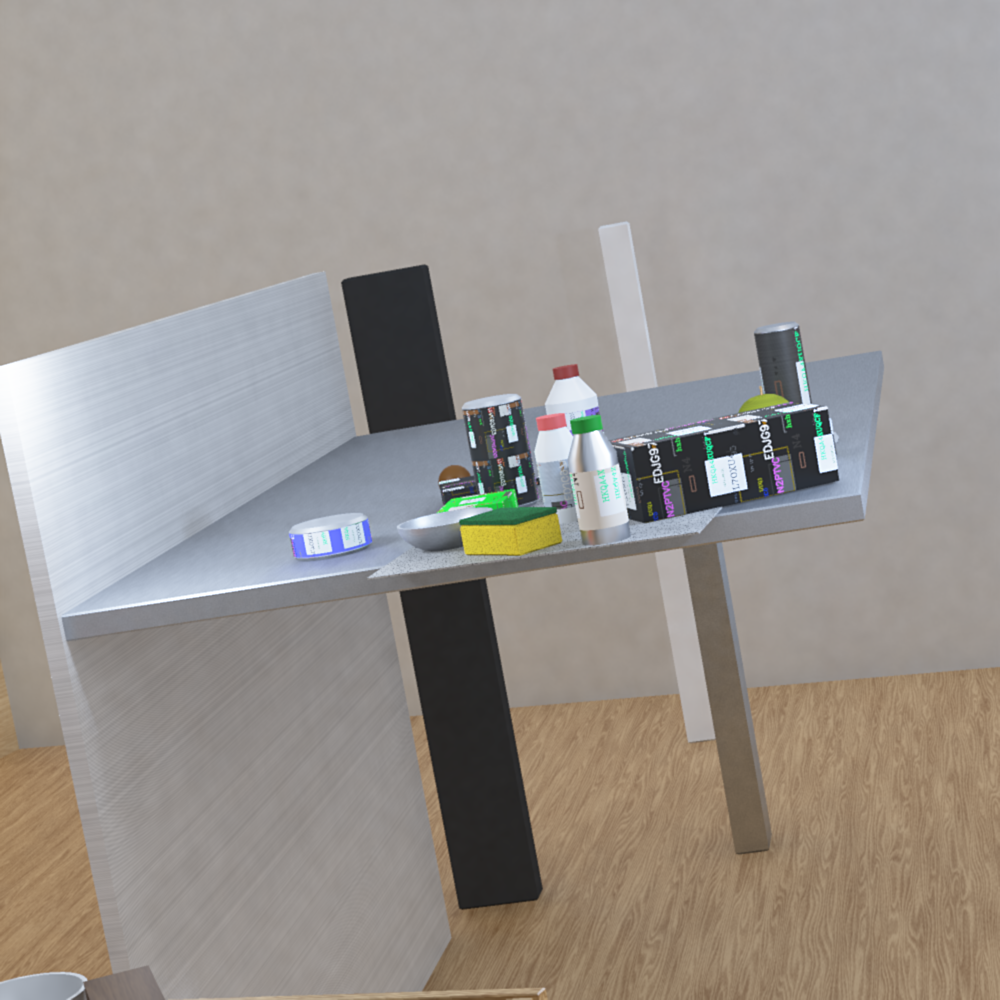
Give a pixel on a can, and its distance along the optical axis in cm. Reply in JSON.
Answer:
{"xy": [330, 537], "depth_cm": 264.6}

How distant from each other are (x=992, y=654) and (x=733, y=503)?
9.419ft

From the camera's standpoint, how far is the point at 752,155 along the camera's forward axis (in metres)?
5.25

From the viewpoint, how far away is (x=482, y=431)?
273.9 cm

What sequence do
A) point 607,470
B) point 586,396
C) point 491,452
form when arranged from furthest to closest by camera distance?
point 586,396 → point 491,452 → point 607,470

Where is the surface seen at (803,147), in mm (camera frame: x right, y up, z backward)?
(625, 726, -5200)

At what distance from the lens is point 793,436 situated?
2.52m

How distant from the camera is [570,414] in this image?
293.7 centimetres

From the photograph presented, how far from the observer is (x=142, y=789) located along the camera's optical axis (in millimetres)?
2757

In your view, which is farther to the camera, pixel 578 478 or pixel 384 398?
pixel 384 398

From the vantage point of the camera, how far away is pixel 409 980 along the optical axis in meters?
3.76

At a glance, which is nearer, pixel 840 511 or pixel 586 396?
pixel 840 511

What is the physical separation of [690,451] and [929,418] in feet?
9.20

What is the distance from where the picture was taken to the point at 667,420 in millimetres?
3375

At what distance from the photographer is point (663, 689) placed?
18.232ft

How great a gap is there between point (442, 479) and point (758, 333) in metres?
0.40

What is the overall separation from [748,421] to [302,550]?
0.50 metres

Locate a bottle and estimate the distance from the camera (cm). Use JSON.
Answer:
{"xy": [596, 484], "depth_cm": 239.4}

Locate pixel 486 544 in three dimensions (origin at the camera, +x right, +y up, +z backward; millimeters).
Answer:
(-13, -43, -2458)
